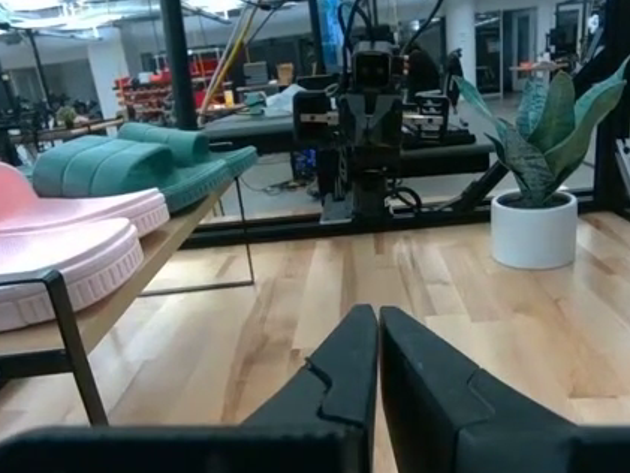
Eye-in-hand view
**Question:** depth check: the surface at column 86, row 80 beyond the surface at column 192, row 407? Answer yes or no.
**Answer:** Yes

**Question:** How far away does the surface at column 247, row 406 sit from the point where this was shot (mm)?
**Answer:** 326 millimetres

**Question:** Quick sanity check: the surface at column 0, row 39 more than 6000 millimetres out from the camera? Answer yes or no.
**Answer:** No

